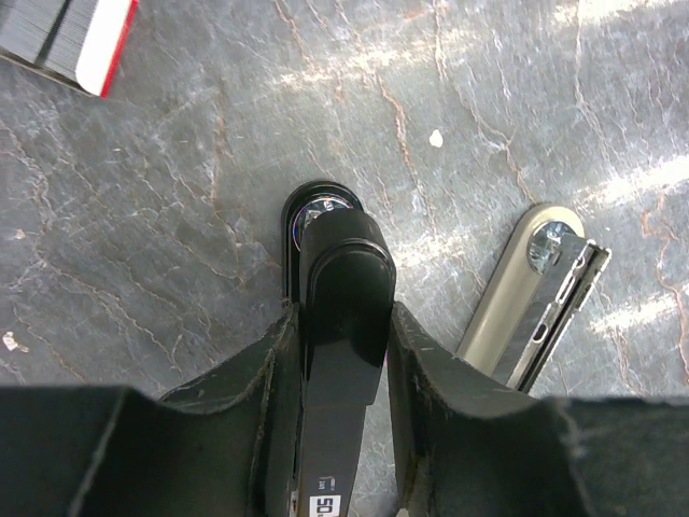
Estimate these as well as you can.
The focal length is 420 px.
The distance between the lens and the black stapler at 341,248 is 12 cm.
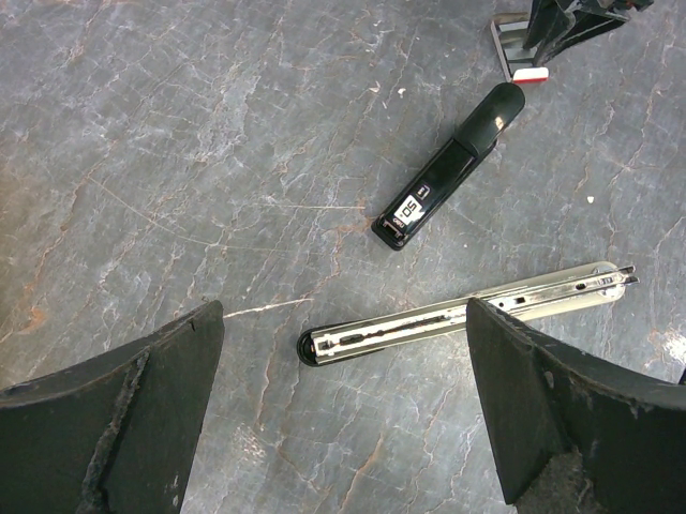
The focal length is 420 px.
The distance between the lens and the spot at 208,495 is 29 cm.
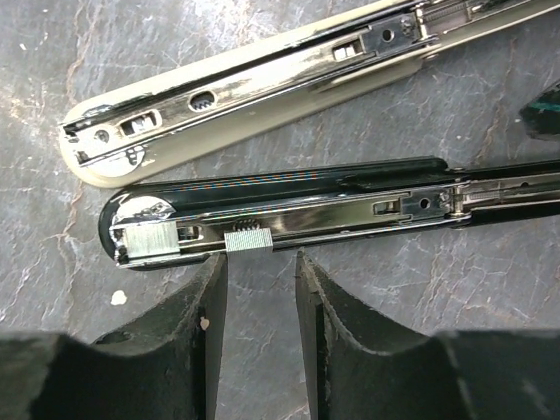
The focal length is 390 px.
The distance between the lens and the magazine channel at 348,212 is 15 cm.
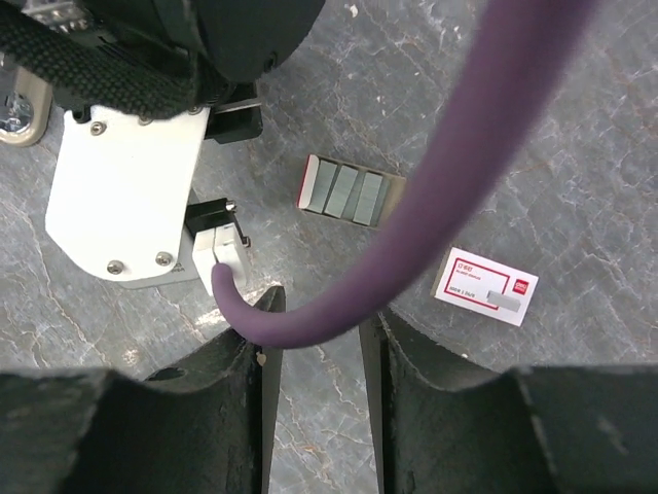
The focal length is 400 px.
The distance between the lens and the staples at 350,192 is 29 cm.
